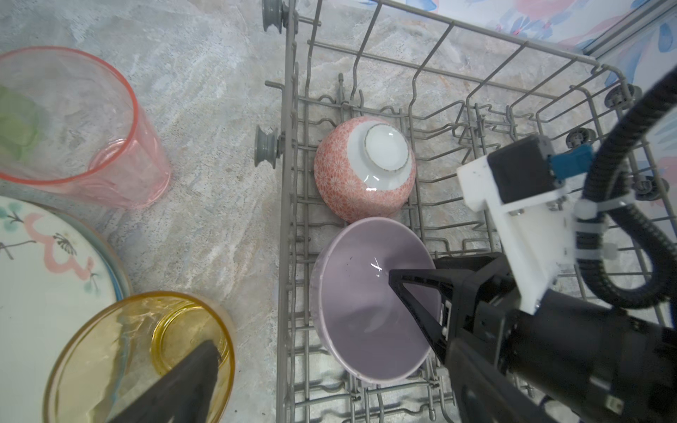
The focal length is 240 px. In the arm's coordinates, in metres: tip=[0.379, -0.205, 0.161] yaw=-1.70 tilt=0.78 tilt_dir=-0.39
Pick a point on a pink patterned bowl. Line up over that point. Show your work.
Pink patterned bowl: at (365, 163)
Going straight down, the gripper lands at: (293, 317)
Gap right in the picture ≈ 0.055 m
Gap up in the picture ≈ 0.127 m
Picture right, in the arm's axes = (cos(yaw), sin(yaw)) = (cos(-1.70), sin(-1.70)) = (-0.129, -0.992)
Picture up, in the arm's axes = (-sin(yaw), cos(yaw)) = (0.992, -0.129)
Move = gap right · picture right + gap up · picture up = 0.055 · (-0.129, -0.992) + 0.127 · (0.992, -0.129) = (0.119, -0.071) m
Target = tip + move = (0.379, -0.205) + (0.119, -0.071) = (0.498, -0.276) m
Length of the move = √(0.119² + (-0.071)²) = 0.139 m
Already lined up (within 0.02 m)? 0.139 ≥ 0.02, so no
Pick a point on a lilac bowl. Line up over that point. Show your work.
Lilac bowl: at (370, 333)
Going straight down, the gripper lands at: (293, 317)
Gap right in the picture ≈ 0.067 m
Gap up in the picture ≈ -0.012 m
Picture right, in the arm's axes = (cos(yaw), sin(yaw)) = (cos(-1.70), sin(-1.70)) = (-0.129, -0.992)
Picture up, in the arm's axes = (-sin(yaw), cos(yaw)) = (0.992, -0.129)
Move = gap right · picture right + gap up · picture up = 0.067 · (-0.129, -0.992) + (-0.012) · (0.992, -0.129) = (-0.021, -0.065) m
Target = tip + move = (0.379, -0.205) + (-0.021, -0.065) = (0.358, -0.270) m
Length of the move = √((-0.021)² + (-0.065)²) = 0.068 m
Already lined up (within 0.02 m)? 0.068 ≥ 0.02, so no
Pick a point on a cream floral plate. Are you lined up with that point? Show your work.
Cream floral plate: at (57, 287)
Going straight down, the gripper lands at: (293, 317)
Gap right in the picture ≈ -0.169 m
Gap up in the picture ≈ 0.025 m
Picture right, in the arm's axes = (cos(yaw), sin(yaw)) = (cos(-1.70), sin(-1.70)) = (-0.129, -0.992)
Picture up, in the arm's axes = (-sin(yaw), cos(yaw)) = (0.992, -0.129)
Move = gap right · picture right + gap up · picture up = -0.169 · (-0.129, -0.992) + 0.025 · (0.992, -0.129) = (0.047, 0.164) m
Target = tip + move = (0.379, -0.205) + (0.047, 0.164) = (0.426, -0.041) m
Length of the move = √(0.047² + 0.164²) = 0.171 m
Lined up (within 0.02 m)? 0.171 ≥ 0.02, so no
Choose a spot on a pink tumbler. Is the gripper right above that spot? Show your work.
Pink tumbler: at (81, 147)
Going straight down, the gripper lands at: (293, 317)
Gap right in the picture ≈ -0.196 m
Gap up in the picture ≈ 0.140 m
Picture right, in the arm's axes = (cos(yaw), sin(yaw)) = (cos(-1.70), sin(-1.70)) = (-0.129, -0.992)
Picture up, in the arm's axes = (-sin(yaw), cos(yaw)) = (0.992, -0.129)
Move = gap right · picture right + gap up · picture up = -0.196 · (-0.129, -0.992) + 0.140 · (0.992, -0.129) = (0.164, 0.176) m
Target = tip + move = (0.379, -0.205) + (0.164, 0.176) = (0.543, -0.029) m
Length of the move = √(0.164² + 0.176²) = 0.241 m
Lined up (within 0.02 m)? 0.241 ≥ 0.02, so no
